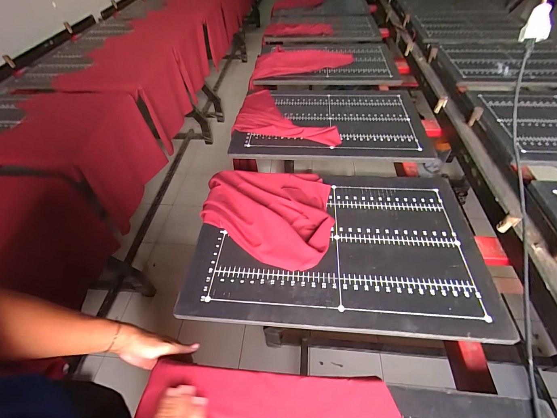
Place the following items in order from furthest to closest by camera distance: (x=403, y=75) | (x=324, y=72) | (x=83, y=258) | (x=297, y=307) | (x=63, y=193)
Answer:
(x=403, y=75)
(x=324, y=72)
(x=83, y=258)
(x=63, y=193)
(x=297, y=307)

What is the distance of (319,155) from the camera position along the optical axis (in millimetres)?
852

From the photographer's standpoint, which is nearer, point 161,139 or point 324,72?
point 324,72

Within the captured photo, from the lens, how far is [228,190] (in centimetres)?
70.2

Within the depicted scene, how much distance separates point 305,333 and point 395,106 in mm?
987

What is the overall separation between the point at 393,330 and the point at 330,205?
1.013 feet

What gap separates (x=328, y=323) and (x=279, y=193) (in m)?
0.335

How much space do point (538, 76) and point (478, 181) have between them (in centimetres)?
83.2

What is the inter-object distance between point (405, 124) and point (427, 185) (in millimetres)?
304

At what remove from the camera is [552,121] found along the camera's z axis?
35.37 inches

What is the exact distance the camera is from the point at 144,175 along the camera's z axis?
4.216 ft

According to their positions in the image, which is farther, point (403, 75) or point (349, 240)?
point (403, 75)

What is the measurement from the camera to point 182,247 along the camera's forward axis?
1.773 metres

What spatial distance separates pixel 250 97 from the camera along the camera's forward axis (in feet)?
3.570

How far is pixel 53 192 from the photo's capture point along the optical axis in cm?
91.5

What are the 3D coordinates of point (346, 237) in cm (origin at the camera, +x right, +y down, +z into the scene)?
(15.1, 6.4, 61.9)

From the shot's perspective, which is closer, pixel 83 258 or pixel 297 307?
pixel 297 307

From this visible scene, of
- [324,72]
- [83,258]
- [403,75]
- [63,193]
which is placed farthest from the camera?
[403,75]

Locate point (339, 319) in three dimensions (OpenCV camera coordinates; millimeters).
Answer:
(109, 197, 497)

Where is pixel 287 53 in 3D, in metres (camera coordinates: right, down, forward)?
(0.048, -0.783, 1.410)

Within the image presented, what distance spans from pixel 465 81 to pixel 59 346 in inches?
57.82

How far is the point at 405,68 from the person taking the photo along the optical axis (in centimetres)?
126.2

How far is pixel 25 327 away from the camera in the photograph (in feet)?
1.228
